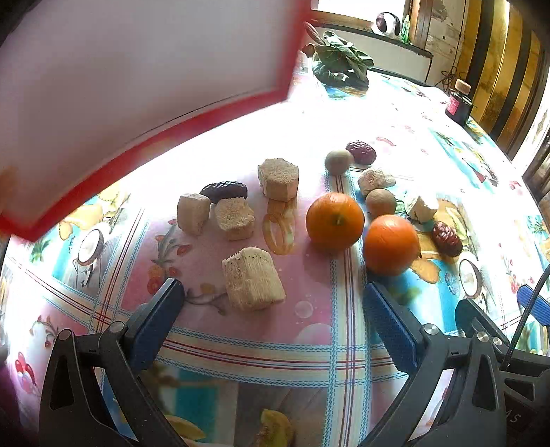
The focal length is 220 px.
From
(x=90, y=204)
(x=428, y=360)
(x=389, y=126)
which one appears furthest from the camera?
(x=389, y=126)

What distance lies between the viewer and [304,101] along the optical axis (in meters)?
0.25

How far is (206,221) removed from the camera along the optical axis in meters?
0.14

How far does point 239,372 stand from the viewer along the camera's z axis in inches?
3.47

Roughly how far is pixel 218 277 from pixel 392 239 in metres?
0.10

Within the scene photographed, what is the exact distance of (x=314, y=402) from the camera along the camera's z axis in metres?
0.08

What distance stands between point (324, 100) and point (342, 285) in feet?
0.83

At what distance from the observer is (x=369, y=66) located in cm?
31.0

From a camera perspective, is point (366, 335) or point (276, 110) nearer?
point (366, 335)

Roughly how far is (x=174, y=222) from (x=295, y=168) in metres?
0.09

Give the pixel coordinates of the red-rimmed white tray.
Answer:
[136,76]

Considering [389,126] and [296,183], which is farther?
[389,126]

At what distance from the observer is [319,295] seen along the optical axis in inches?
4.44

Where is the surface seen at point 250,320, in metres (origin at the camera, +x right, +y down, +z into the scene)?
(-0.013, 0.051, 0.105)

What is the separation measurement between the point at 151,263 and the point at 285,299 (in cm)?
8.8

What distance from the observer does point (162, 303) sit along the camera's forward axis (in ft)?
0.28

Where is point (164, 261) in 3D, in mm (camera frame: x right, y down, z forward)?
(-70, 24, 123)

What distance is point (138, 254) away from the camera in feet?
0.41
